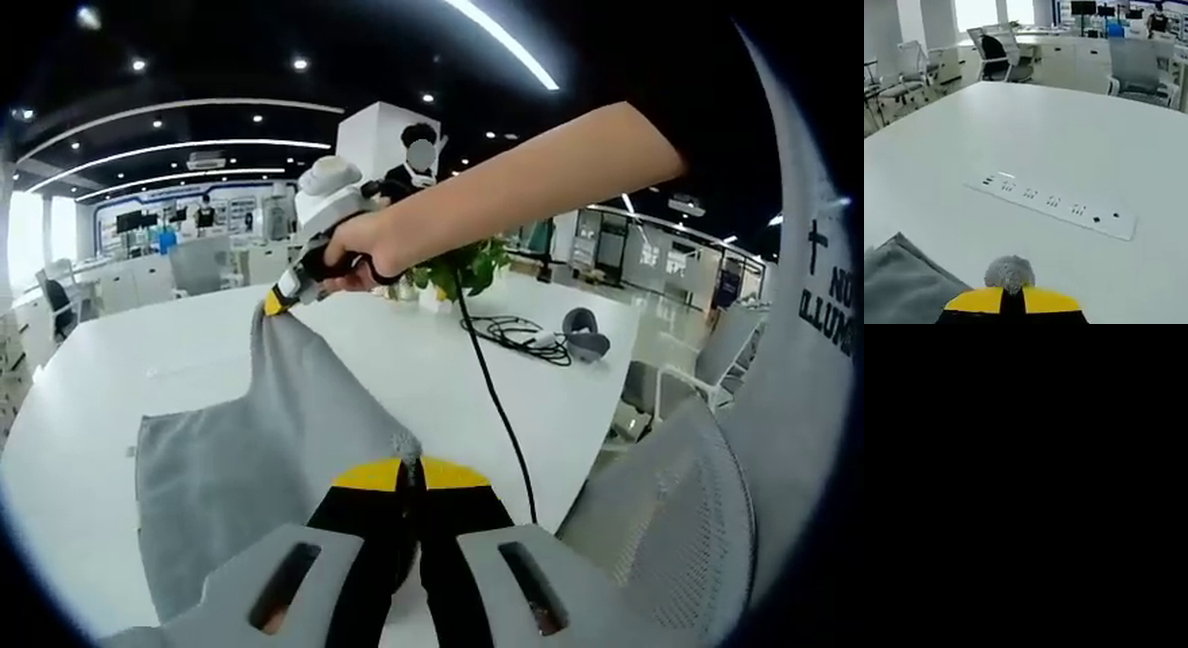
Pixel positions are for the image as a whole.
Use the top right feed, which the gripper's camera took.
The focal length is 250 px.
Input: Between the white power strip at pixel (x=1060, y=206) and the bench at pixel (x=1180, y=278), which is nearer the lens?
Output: The bench, I think.
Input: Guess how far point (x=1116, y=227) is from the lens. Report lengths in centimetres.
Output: The camera is 33.1 centimetres from point (x=1116, y=227).
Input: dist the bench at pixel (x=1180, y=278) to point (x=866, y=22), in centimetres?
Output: Close to 512.0 centimetres.
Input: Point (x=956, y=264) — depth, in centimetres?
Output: That's 28.8 centimetres.
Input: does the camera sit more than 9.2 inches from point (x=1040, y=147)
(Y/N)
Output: Y
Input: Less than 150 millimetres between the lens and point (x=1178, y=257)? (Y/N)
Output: N
